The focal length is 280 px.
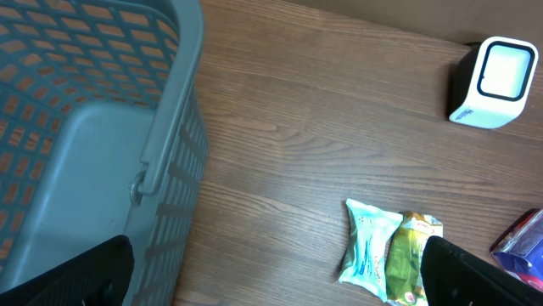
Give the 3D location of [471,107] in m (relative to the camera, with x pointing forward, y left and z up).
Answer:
(0.437, -0.318, 0.075)

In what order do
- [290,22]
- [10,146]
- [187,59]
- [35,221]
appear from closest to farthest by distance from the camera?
1. [187,59]
2. [10,146]
3. [35,221]
4. [290,22]

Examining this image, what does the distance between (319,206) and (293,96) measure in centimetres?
19.7

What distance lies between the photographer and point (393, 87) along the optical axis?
49.9 cm

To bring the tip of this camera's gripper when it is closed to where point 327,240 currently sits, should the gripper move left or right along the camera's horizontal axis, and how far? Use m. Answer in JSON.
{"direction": "right", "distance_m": 0.087}

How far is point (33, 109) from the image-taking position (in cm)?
37.9

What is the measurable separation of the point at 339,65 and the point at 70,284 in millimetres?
513

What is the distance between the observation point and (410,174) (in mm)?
460

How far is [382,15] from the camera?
51.9 cm

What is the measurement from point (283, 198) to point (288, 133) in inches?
4.39

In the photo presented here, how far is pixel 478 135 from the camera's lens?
48.0 centimetres

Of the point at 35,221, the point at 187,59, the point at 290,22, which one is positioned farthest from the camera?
the point at 290,22

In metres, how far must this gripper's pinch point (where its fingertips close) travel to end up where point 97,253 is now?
0.052

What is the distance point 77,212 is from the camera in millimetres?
426

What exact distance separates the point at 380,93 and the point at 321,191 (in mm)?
210

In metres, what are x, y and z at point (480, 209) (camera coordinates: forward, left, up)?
(0.448, -0.341, -0.091)

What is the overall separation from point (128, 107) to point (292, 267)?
37.3cm

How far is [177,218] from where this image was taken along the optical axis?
31.0cm

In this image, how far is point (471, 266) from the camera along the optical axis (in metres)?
0.067

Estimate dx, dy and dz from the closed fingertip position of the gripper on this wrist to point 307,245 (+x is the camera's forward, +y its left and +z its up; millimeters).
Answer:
(334, -55, -108)

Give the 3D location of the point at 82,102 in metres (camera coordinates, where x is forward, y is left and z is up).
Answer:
(0.449, 0.313, 0.085)

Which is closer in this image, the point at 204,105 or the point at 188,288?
the point at 188,288

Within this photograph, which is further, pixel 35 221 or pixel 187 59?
pixel 35 221

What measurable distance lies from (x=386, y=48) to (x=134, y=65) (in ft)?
1.433

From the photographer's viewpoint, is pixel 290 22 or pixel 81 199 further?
pixel 290 22

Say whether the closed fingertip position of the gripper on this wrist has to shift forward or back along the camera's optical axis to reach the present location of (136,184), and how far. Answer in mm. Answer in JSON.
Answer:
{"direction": "forward", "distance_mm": 78}

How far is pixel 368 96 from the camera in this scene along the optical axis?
0.494m
